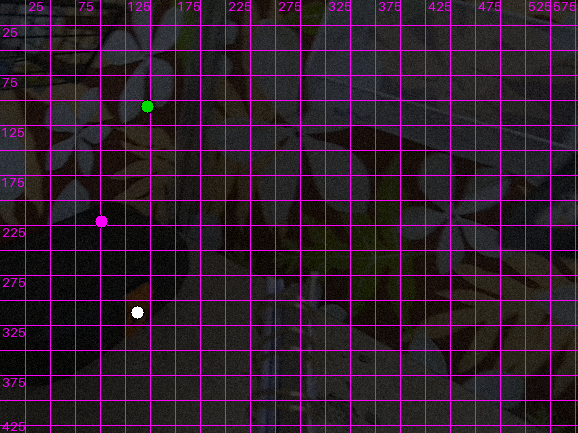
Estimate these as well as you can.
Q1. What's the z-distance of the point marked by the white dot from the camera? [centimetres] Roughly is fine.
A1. 47 centimeters

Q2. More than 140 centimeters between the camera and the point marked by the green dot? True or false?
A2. False

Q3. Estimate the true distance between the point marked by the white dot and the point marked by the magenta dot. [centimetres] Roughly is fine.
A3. 11 centimeters

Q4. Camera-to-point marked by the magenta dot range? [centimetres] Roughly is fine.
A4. 51 centimeters

